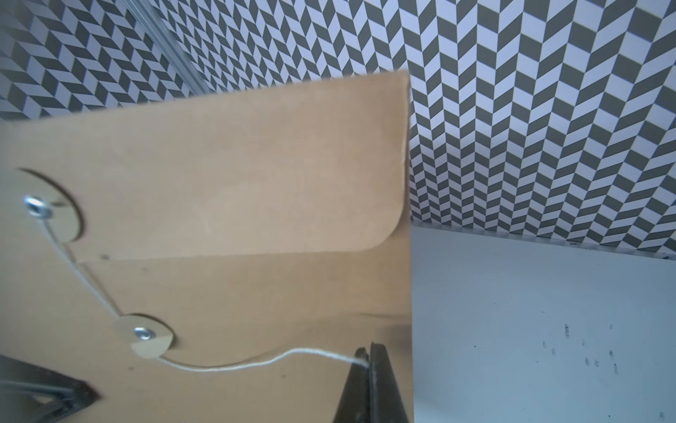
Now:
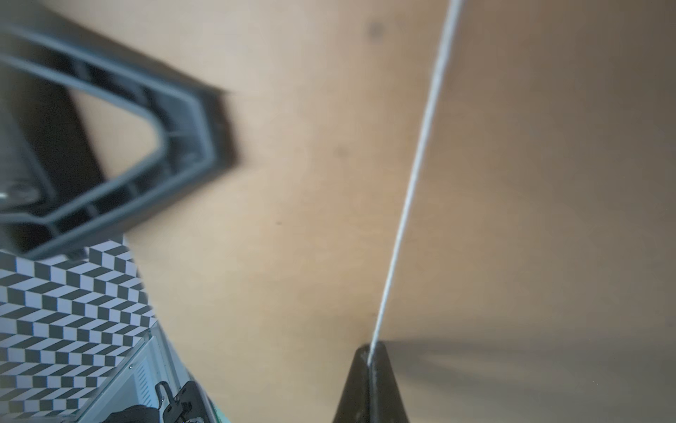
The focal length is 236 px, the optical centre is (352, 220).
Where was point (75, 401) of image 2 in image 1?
out of view
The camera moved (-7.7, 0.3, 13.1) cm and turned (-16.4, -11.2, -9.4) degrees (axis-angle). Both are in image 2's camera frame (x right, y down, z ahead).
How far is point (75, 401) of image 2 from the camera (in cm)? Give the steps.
Match in image 1: out of view, so can't triangulate
Estimated depth ≈ 53.3 cm
